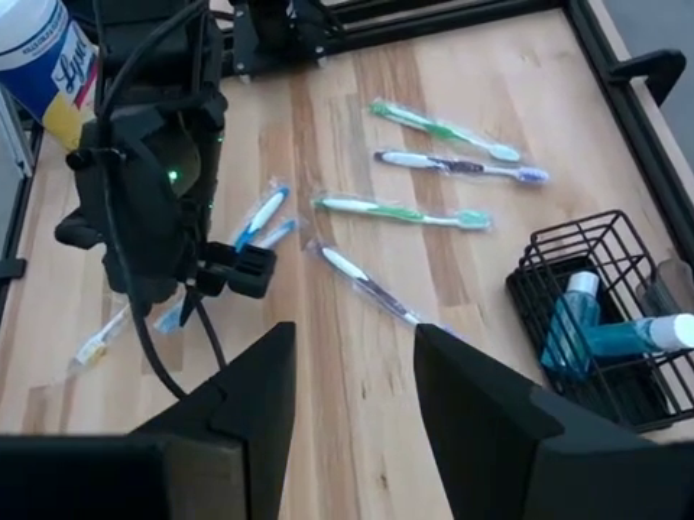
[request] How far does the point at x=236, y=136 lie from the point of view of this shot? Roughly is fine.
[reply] Relative to the camera, the point at x=236, y=136 sits at a depth of 59 centimeters.
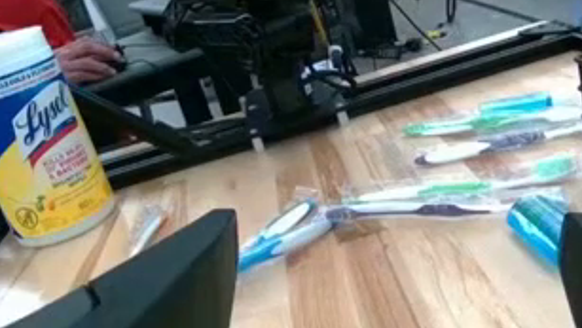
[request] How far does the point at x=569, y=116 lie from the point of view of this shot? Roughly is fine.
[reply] Relative to the camera, the point at x=569, y=116 sits at a depth of 57 centimeters.
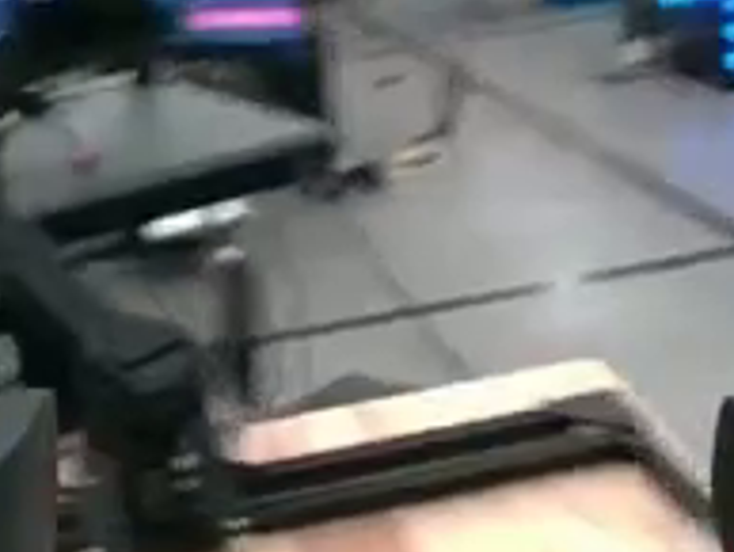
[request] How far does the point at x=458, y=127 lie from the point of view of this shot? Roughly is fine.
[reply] Relative to the camera, the point at x=458, y=127 sits at a depth of 497 centimeters.
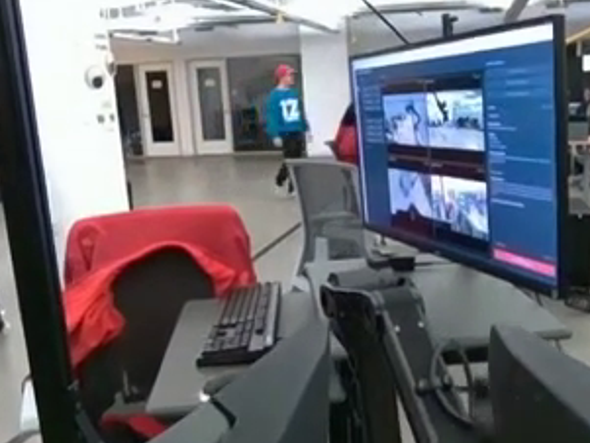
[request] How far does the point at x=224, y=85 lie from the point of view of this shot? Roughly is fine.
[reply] Relative to the camera, the point at x=224, y=85 sits at a depth of 591 centimeters.
